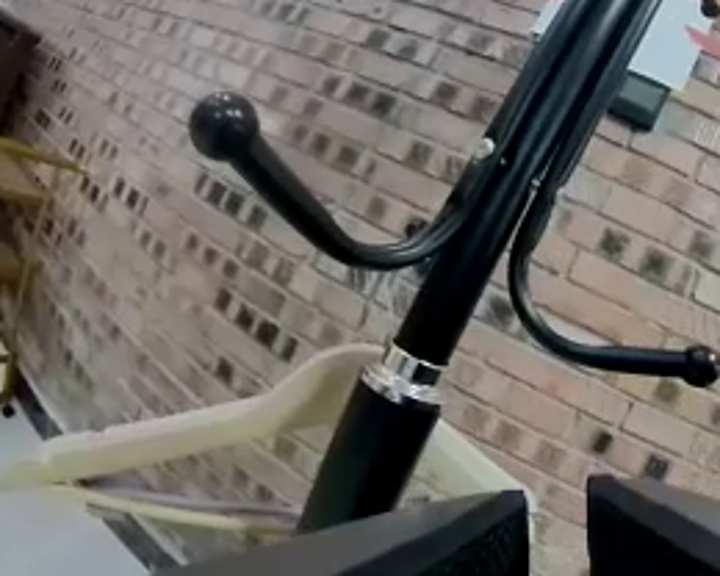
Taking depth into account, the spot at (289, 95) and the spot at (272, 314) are 43.2 centimetres apart.
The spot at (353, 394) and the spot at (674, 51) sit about 74.7 centimetres from each other.
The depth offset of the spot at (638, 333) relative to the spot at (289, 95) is -33.2 centimetres.
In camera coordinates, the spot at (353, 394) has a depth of 22.7 centimetres.
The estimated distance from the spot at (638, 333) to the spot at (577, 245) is 17.2 centimetres.
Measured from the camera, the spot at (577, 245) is 58.1 centimetres away.
